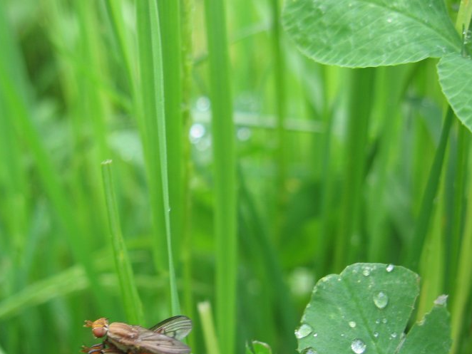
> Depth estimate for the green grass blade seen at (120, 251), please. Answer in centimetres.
8.8 cm
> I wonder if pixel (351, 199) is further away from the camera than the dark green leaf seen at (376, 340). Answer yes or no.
Yes
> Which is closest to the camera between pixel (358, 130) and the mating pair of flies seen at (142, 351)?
The mating pair of flies seen at (142, 351)
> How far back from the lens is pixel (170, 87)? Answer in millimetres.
94 mm
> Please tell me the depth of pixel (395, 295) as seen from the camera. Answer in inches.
3.3 in
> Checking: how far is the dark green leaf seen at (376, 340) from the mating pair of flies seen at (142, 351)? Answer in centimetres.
2.0 cm
